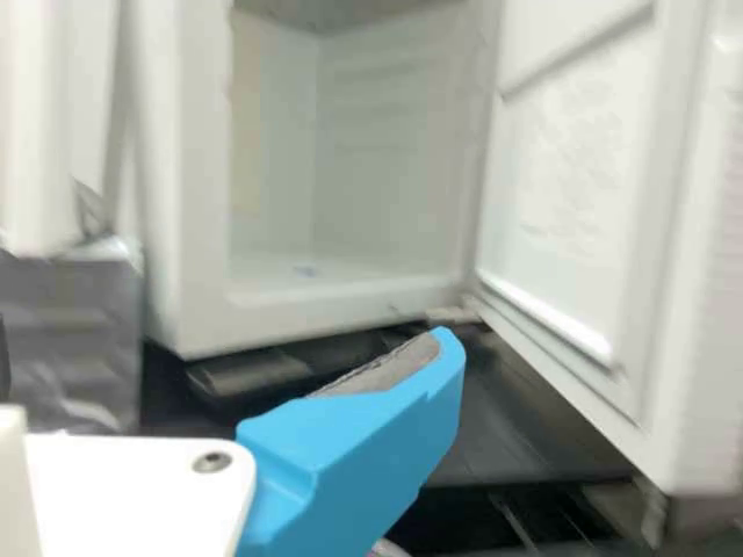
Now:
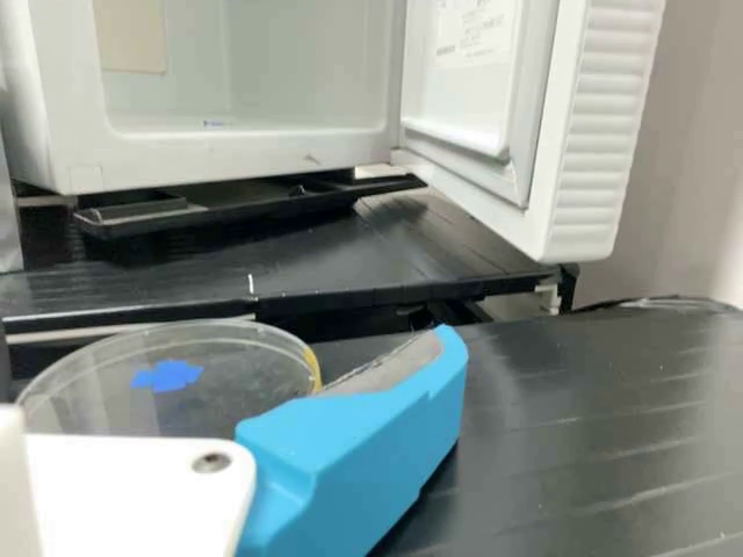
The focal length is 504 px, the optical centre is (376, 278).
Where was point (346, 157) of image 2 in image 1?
[421, 302]
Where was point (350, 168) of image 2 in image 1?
[425, 314]
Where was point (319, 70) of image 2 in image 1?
[398, 217]
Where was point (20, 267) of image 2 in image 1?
[133, 425]
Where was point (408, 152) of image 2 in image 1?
[482, 303]
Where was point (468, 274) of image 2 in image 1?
[566, 463]
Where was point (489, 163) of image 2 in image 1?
[595, 364]
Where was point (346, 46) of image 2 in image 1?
[426, 201]
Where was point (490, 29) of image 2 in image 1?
[591, 236]
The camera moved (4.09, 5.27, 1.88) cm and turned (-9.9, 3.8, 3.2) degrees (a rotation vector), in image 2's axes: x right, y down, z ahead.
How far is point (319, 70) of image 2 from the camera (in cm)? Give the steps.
Match in image 1: (398, 217)
Lens distortion: small
Corrected for the turn = (398, 217) rotated by (9.9, -3.8, -3.2) degrees = (359, 126)
Shift in y = 126 - 70 = 56 px
Pixels from centre = 126 - 278 = -152 px
Depth = (focal length * move down - pixels from centre * move ahead) / shift = (504 * 5.27 - (-152) * 1.88) / 56 = (2656.08 - (-285.76)) / 56 = 2941.84 / 56 = 52.5 cm
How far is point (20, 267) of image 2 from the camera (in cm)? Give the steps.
Match in image 1: (133, 425)
Lens distortion: small
Corrected for the turn = (133, 425) rotated by (9.9, -3.8, -3.2) degrees = (107, 352)
Shift in x = 107 - 20 = 87 px
Pixels from centre = 107 - 376 = -269 px
Depth = (focal length * move right - pixels from centre * move ahead) / shift = (504 * 4.09 - (-269) * 1.88) / 87 = (2061.36 - (-505.72)) / 87 = 2567.08 / 87 = 29.5 cm
